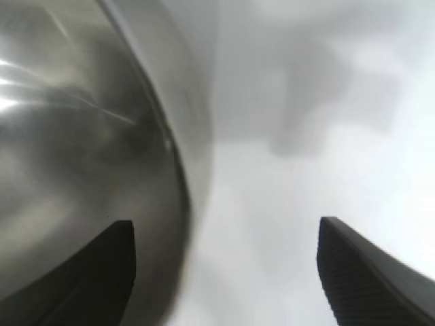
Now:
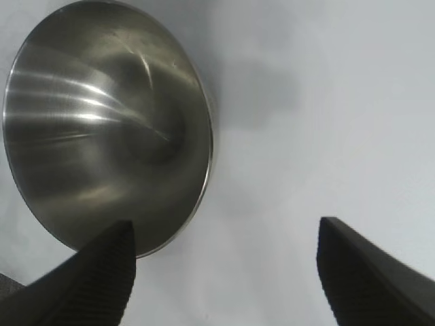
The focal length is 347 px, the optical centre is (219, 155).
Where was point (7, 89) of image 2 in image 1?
out of view
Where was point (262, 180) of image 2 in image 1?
[290, 192]
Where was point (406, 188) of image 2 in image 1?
out of view
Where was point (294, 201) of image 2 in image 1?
hidden
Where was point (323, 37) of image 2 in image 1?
out of view
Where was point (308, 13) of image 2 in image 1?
out of view
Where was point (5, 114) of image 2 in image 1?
out of view
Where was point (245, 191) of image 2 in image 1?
[262, 206]
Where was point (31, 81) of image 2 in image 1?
out of view
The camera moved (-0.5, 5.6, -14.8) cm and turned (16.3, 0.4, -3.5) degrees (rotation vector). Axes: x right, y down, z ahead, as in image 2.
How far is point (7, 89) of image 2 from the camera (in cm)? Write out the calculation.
Same point in image 1: out of view, so can't triangulate
Depth by eye: about 30.0 cm
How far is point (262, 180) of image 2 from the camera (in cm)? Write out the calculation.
Same point in image 1: (290, 192)
Lens distortion: small
With the camera's turn undone = (290, 192) rotated by (-16.3, -0.4, 3.5) degrees = (287, 302)
Shift in y = 302 - 180 = 122 px
Pixels from centre = 302 - 155 = 147 px
Depth = (focal length * move down - pixels from centre * move ahead) / shift = (347 * 5.6 - 147 * (-14.8)) / 122 = (1943.2 - (-2175.6)) / 122 = 4118.8 / 122 = 33.8 cm
